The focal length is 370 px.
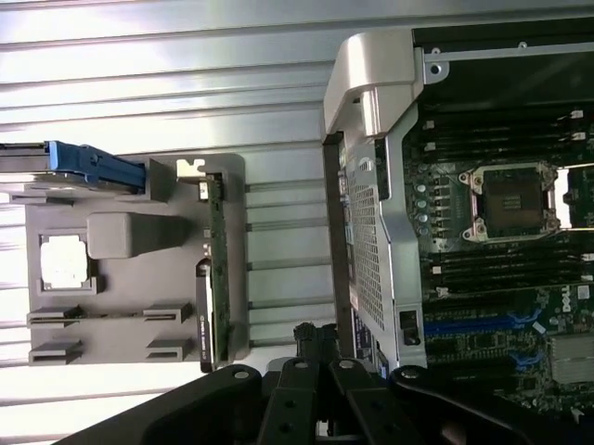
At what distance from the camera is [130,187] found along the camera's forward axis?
0.31 meters

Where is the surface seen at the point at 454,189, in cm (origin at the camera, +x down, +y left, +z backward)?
(-3.6, -15.4, -35.4)

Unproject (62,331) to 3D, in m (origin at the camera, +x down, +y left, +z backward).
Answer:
(0.105, 0.234, -0.363)

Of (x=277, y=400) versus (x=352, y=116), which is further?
(x=352, y=116)

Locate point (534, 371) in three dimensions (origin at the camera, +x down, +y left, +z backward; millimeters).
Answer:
(144, -237, -360)

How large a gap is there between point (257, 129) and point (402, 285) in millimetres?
232

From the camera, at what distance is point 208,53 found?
1.202 feet

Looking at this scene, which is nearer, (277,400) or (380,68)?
(277,400)

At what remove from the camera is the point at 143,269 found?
36.5 cm

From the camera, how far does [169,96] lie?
368 millimetres

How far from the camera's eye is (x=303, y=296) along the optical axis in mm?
373

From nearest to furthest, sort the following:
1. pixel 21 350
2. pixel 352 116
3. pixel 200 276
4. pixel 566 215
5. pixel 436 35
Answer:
1. pixel 436 35
2. pixel 352 116
3. pixel 200 276
4. pixel 566 215
5. pixel 21 350

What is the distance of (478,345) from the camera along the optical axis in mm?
358

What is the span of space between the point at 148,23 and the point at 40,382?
15.13 inches

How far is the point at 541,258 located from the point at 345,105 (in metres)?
0.27

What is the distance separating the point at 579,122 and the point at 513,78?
0.15 m

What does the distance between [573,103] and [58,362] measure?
54.8 centimetres

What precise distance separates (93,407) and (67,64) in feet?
1.16

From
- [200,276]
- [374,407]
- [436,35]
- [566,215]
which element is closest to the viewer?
[374,407]

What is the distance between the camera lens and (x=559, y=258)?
355mm

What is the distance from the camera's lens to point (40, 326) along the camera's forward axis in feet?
1.11

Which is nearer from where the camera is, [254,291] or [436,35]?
[436,35]

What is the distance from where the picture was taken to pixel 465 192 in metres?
0.35
